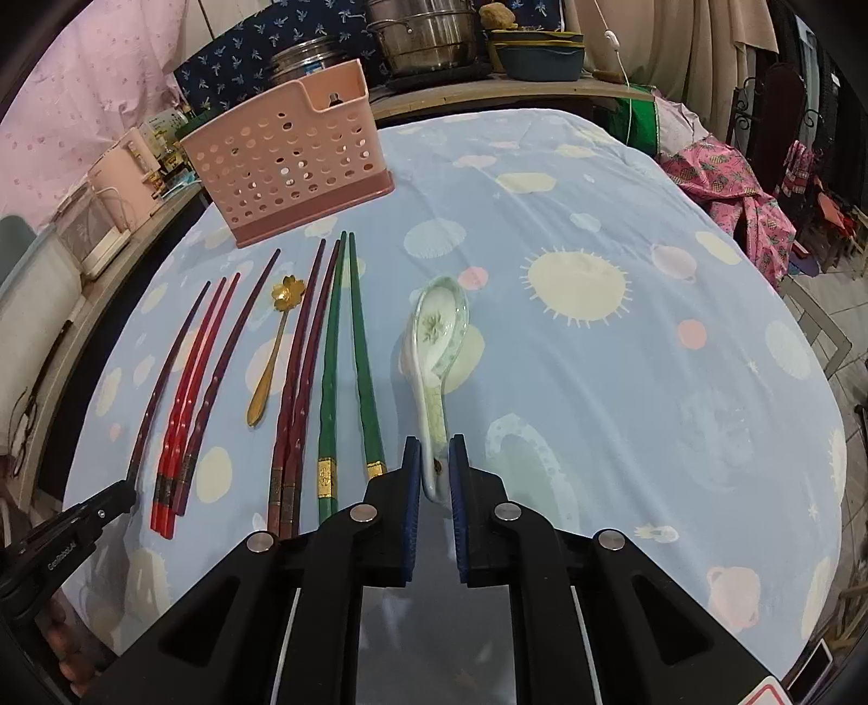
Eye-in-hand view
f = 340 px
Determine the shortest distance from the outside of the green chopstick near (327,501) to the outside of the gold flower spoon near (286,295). 32 millimetres.
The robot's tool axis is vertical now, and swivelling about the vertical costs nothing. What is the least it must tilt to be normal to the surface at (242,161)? 89°.
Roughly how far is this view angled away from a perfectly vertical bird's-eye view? 38°.
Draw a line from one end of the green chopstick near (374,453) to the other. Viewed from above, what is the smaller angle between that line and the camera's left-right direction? 81°.
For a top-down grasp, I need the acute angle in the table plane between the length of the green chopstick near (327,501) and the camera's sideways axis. 88°.
